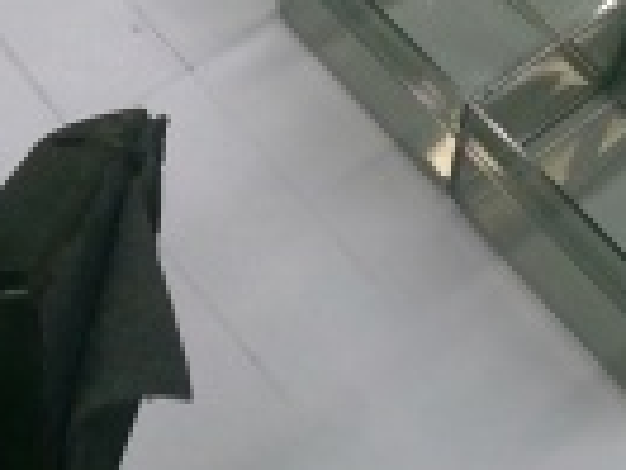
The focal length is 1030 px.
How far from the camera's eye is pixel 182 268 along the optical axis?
0.21 meters

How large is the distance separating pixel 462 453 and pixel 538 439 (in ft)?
0.05

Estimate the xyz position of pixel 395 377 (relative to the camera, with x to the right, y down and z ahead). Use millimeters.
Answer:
(16, 27, 202)

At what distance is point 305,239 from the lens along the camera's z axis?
0.701 ft

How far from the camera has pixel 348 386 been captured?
7.92 inches

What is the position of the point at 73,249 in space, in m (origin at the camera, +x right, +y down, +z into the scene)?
(-0.018, 0.001, 0.079)

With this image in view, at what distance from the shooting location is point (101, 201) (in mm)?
87

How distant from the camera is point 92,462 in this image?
3.35 inches

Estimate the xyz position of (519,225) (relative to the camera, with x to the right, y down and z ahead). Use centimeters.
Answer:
(4.0, -0.2, 19.7)

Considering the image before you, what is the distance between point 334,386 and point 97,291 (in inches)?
4.65

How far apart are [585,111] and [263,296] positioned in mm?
82

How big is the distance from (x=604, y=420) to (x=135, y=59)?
0.415 ft

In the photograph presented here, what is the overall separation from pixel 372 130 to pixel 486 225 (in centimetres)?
3.5

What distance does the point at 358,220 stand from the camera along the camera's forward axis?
0.22 m

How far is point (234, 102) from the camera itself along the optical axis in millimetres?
228

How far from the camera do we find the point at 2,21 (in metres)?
0.24

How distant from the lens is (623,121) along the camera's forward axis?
22.4cm
